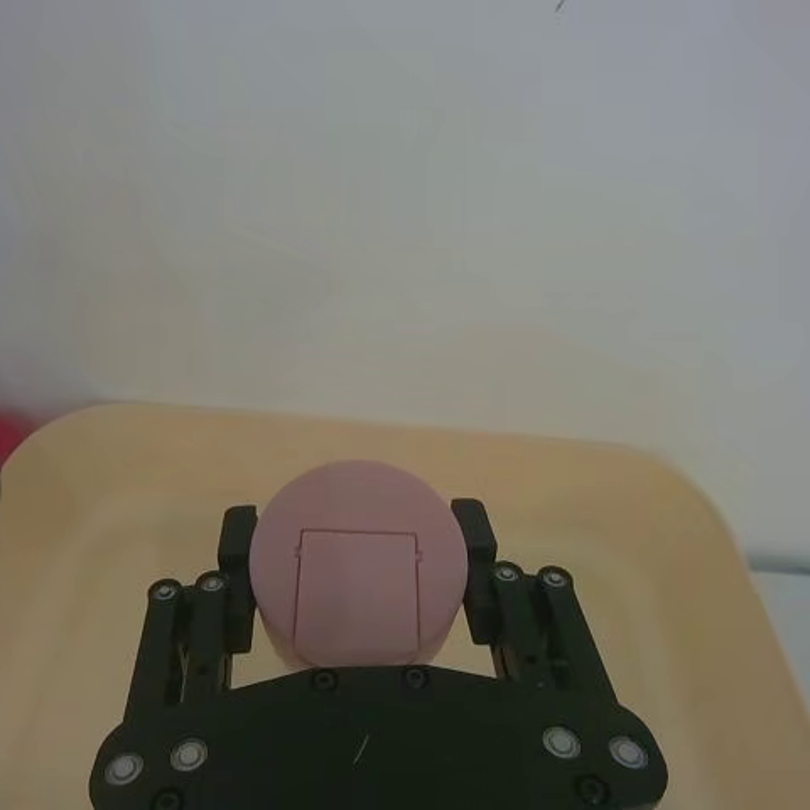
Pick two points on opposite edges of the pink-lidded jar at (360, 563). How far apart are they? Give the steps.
Real size ≈ 4.9 cm
Endpoints: (250, 563), (466, 563)
Size in pixels = 466 - 250 = 216 px
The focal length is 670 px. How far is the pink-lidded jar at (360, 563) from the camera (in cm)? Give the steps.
Depth = focal length · real size / size in pixels = 670 · 4.9 / 216 = 15.2 cm
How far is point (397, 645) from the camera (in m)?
0.142
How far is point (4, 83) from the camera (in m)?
0.252
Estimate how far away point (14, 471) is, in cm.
32.5
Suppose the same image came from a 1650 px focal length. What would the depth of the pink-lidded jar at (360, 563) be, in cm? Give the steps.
Depth = focal length · real size / size in pixels = 1650 · 4.9 / 216 = 37.4 cm
